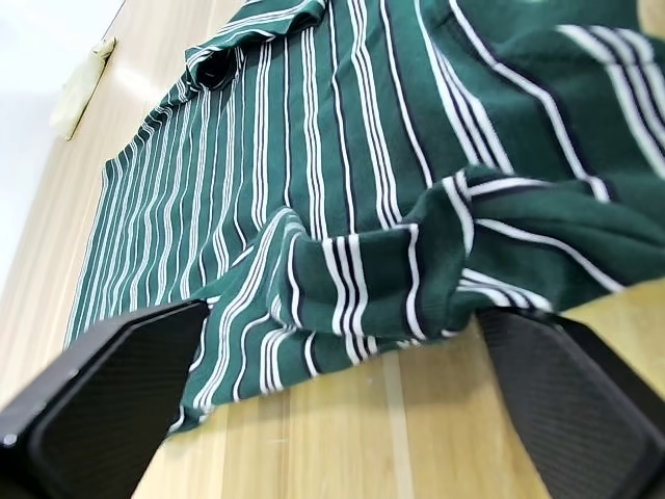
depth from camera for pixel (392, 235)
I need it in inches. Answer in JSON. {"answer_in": 3.4}
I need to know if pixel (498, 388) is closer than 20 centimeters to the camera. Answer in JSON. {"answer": true}
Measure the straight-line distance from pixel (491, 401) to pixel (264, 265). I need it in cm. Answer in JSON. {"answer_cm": 10.6}
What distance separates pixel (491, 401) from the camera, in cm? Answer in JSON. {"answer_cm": 10.0}
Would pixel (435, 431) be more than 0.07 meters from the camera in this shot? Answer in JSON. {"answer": true}
